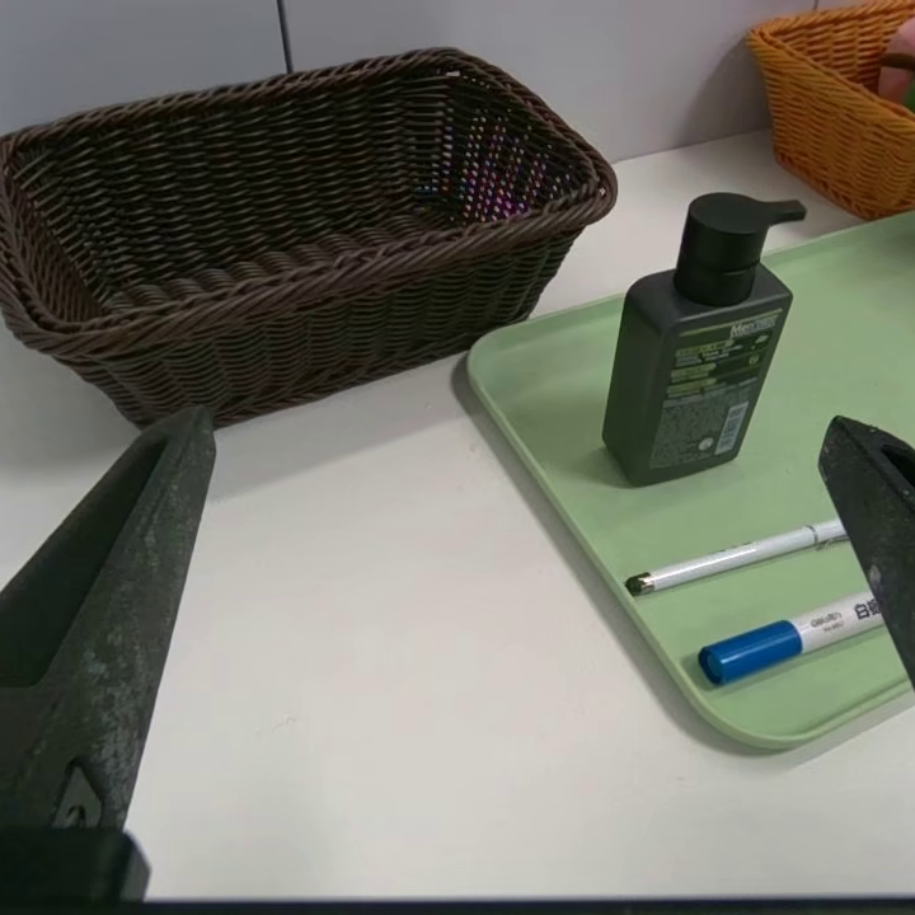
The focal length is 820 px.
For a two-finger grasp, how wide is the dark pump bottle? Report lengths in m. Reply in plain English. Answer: It's about 0.068 m across.
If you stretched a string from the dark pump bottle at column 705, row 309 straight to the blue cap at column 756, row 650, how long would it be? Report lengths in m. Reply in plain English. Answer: Around 0.136 m.
